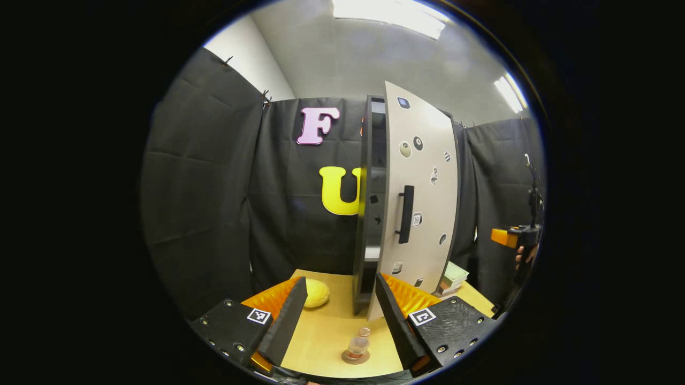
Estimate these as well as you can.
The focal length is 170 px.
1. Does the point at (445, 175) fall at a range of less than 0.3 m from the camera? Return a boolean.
false
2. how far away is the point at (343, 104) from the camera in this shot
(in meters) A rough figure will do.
Looks like 1.03 m.
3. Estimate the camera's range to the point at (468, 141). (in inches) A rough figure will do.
Roughly 41 in from the viewpoint.
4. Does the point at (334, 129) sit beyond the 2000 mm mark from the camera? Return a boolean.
false
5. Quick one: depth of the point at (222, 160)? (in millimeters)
It's roughly 778 mm from the lens.
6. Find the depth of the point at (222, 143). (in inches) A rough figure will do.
About 30 in.
